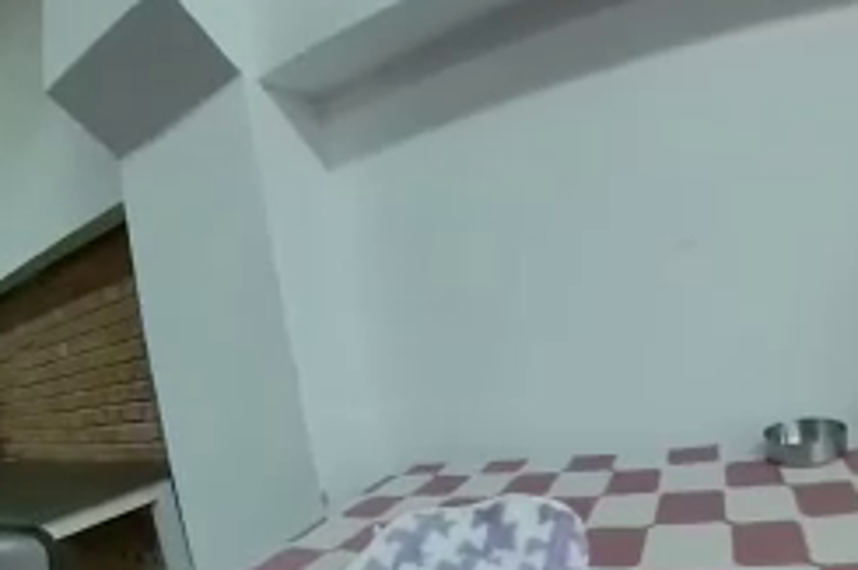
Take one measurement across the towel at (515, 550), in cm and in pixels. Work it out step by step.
Actual span ~ 15.8 cm
Edges: (383, 528), (587, 562)
Span in pixels = sqrt((587 - 383)**2 + (562 - 528)**2) = 207 px
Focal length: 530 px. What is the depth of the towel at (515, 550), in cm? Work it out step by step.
Distance from the camera = focal length * actual span / span in pixels = 530 * 15.8 / 207 = 40.5 cm
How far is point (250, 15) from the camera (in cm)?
85.1
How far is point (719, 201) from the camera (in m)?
0.651
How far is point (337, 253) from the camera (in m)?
0.957
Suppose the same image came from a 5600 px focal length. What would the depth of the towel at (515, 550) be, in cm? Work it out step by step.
Distance from the camera = focal length * actual span / span in pixels = 5600 * 15.8 / 207 = 427.4 cm
